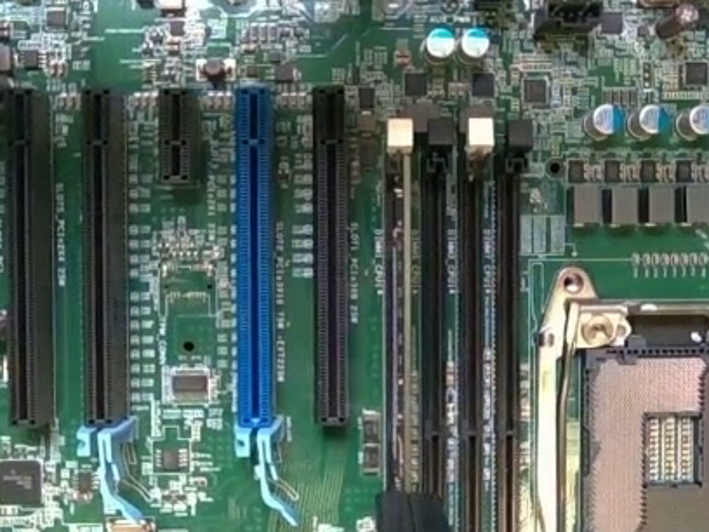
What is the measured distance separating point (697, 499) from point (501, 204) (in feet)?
0.331

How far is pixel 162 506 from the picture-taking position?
192 millimetres

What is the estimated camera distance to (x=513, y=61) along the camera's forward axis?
0.627 ft

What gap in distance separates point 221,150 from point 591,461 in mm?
136

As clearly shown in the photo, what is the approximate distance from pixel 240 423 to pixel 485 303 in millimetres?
74

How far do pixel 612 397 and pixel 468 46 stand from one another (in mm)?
105

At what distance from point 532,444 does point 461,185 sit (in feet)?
0.248

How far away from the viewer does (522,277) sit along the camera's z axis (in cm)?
19.2

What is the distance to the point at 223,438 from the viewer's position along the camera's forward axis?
7.55 inches

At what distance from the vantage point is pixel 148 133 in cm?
19.0

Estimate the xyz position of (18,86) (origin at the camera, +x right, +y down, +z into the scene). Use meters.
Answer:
(-0.093, -0.050, 0.188)

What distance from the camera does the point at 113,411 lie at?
183mm

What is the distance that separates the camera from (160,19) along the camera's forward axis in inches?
7.44

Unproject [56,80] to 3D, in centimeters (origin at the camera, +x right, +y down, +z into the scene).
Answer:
(-8.3, -5.1, 18.8)

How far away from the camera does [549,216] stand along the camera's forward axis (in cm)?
19.2

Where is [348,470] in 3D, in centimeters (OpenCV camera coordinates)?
(-0.2, 5.7, 19.3)

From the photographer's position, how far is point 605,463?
0.630 ft

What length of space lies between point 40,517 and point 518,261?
0.152 metres
